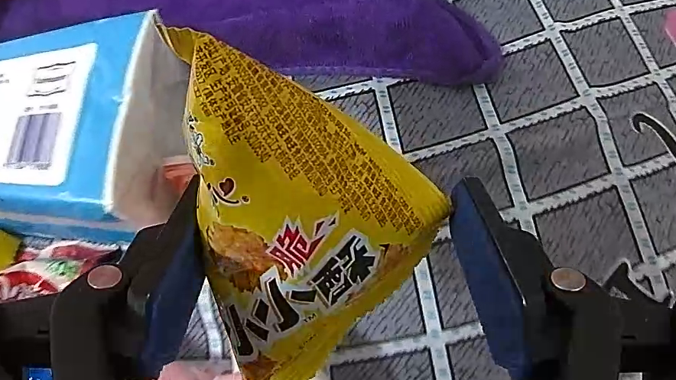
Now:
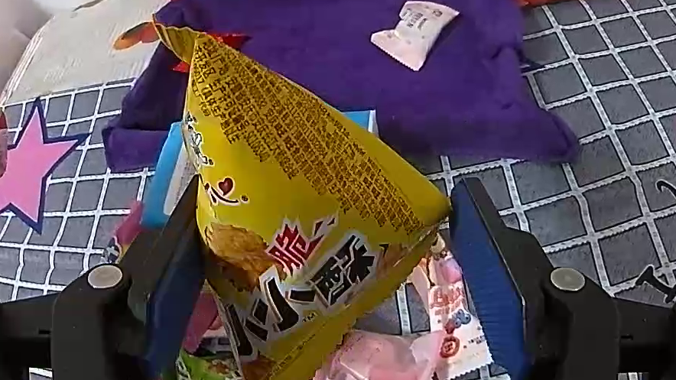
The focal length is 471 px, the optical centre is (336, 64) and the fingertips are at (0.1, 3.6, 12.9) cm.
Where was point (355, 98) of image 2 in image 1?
[187, 6]
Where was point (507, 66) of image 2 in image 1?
out of view
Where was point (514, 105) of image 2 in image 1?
out of view
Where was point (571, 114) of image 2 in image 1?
[489, 8]
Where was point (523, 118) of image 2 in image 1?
[409, 15]
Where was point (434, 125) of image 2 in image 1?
[283, 33]
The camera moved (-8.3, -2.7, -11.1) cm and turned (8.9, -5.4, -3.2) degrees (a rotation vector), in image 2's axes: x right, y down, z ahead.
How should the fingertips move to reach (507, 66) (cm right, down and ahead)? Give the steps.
In image 1: out of view, so can't triangulate
Depth ≈ 33.8 cm
Right of the camera ≈ 12.9 cm
Down from the camera ≈ 0.2 cm
Offset = (right, down, depth) - fingertips = (12.9, 0.2, 33.8) - (0.1, 3.6, 12.9) = (12.8, -3.4, 20.9) cm
Between the fingers? no
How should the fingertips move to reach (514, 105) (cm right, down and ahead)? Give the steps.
In image 1: out of view, so can't triangulate
Depth ≈ 30.7 cm
Right of the camera ≈ 12.2 cm
Down from the camera ≈ 2.8 cm
Offset = (right, down, depth) - fingertips = (12.2, 2.8, 30.7) - (0.1, 3.6, 12.9) = (12.1, -0.8, 17.8) cm
Between the fingers? no
